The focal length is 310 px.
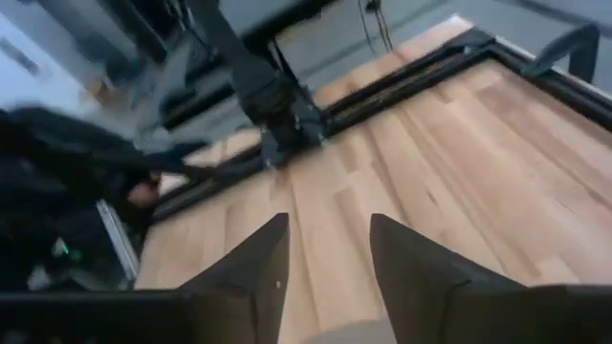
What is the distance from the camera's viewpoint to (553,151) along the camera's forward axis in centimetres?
36.1

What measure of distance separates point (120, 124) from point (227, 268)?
429.7 cm

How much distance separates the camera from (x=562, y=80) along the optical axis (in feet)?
1.320

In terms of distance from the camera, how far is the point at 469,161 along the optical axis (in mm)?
403

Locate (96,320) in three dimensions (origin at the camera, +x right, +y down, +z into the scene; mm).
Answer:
(-24, 17, 35)

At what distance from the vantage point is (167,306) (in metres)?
0.034

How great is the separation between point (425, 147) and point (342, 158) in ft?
0.430

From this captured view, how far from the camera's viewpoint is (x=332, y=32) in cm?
295.2

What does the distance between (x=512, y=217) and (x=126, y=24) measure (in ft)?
16.870

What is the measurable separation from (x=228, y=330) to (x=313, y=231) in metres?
0.412

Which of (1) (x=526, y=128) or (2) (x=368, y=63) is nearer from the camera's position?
(1) (x=526, y=128)

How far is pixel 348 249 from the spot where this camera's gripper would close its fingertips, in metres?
0.307

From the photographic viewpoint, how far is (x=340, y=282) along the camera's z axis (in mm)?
378

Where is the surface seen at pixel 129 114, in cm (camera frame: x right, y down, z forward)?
(-214.8, -74.5, 381.0)

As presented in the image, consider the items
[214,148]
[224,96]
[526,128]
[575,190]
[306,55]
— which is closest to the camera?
[575,190]

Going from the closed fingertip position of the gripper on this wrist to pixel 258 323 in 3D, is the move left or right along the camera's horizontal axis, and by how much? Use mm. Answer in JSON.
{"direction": "left", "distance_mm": 19}

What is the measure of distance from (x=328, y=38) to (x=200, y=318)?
3.171 meters

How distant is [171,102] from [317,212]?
61.4 cm

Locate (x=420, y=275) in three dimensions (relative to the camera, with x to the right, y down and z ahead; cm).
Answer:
(2.7, 2.3, 7.1)

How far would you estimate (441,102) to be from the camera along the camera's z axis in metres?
0.497

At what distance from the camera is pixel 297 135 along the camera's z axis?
55.8 cm

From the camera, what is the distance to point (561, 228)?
30.6 centimetres

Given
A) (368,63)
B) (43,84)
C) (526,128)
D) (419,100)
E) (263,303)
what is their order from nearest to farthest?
(263,303)
(526,128)
(419,100)
(368,63)
(43,84)

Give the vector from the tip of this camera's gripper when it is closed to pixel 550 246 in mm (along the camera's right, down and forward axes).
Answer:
(233, 52, 192)

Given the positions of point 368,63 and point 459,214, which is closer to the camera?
point 459,214

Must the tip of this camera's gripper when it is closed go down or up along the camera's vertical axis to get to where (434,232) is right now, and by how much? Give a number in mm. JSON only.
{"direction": "down", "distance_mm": 50}
